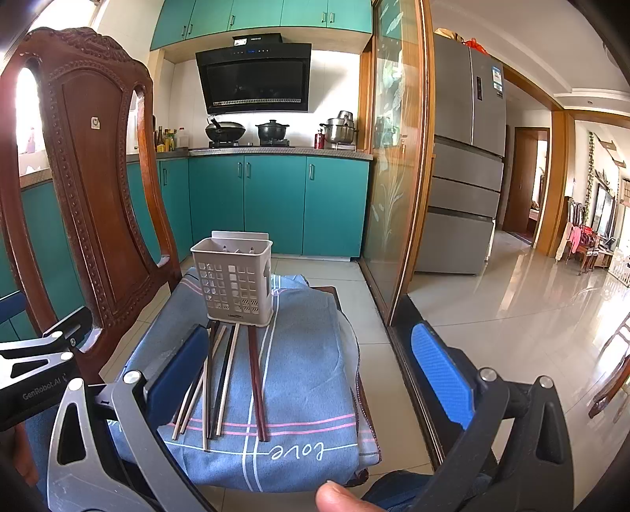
Looking at this photo, is the empty grey perforated utensil holder at <236, 282> or the surface at <331, 193> farther from where the picture was taken?
the surface at <331, 193>
In terms of depth, which comes first from the camera: the fridge at <465, 169> or the blue cloth at <299, 355>?
the blue cloth
Depth reading at the surface at <358, 141>? Report lengths in centimeters.
about 183 cm
Which is the closer of the two, the surface at <141, 328> or the surface at <272, 253>?
the surface at <141, 328>
How far off is the surface at <505, 249> from whoever took this picture? Report lengths in centimeters.
about 241 cm
